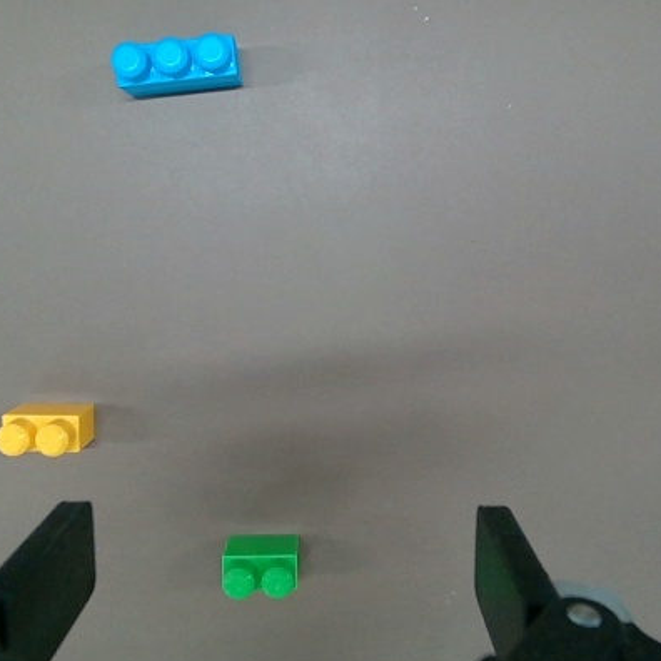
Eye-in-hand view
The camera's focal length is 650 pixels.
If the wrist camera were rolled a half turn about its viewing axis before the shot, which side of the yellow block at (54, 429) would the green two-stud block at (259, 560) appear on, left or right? Left
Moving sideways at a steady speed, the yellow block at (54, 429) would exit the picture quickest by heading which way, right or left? Left
